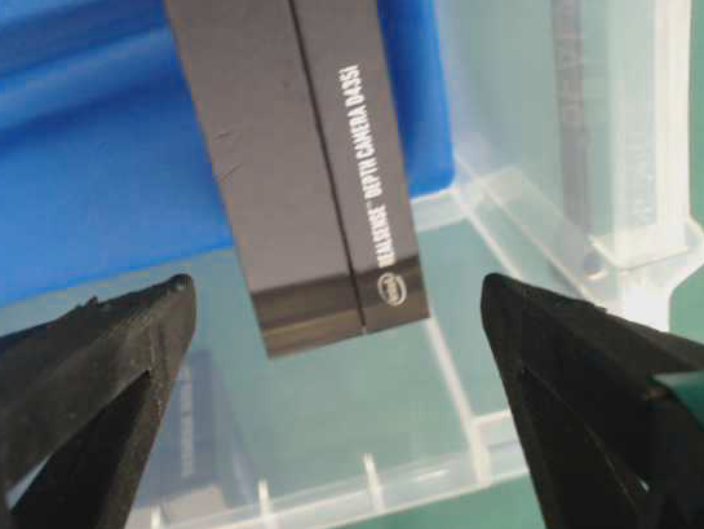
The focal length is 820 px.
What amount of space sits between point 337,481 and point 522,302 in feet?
0.352

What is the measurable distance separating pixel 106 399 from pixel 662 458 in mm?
83

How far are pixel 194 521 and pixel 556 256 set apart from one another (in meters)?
0.131

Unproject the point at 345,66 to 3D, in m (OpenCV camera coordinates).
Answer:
(-0.002, -0.052, 0.217)

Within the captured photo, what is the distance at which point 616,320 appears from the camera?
0.129 meters

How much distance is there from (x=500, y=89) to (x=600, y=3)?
3.64 inches

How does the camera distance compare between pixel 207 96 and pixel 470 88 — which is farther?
pixel 470 88

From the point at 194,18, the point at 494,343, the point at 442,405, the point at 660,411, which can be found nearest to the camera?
the point at 660,411

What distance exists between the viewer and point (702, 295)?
428mm

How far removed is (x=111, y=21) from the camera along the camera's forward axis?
28.7 centimetres

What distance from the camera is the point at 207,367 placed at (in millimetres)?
282

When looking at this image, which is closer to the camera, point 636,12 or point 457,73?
point 636,12

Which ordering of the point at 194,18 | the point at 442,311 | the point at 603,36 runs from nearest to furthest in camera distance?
1. the point at 603,36
2. the point at 194,18
3. the point at 442,311

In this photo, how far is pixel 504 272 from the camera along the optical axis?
29.4 centimetres

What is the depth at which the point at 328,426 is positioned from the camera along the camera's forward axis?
24.8cm

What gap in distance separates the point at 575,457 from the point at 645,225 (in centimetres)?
9.0

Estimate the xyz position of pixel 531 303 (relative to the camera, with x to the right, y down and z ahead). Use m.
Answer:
(0.030, 0.006, 0.139)

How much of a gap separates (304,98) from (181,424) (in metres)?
0.112

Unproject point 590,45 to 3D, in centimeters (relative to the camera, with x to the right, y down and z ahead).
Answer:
(5.6, -5.1, 19.5)

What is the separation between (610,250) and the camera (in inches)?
8.31

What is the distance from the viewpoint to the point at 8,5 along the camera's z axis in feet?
0.899

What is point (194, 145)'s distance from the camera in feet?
1.027

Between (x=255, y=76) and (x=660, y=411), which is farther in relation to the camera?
(x=255, y=76)
